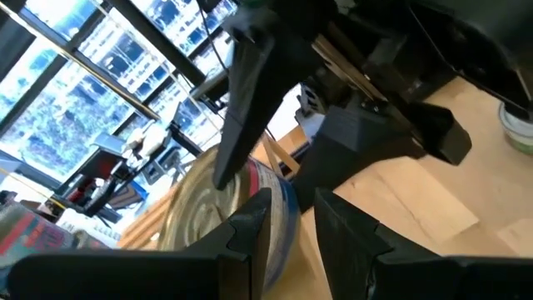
- Is the can at pixel (519, 128) inside 10 cm of the manipulator's finger tips? Return JSON.
- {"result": false}
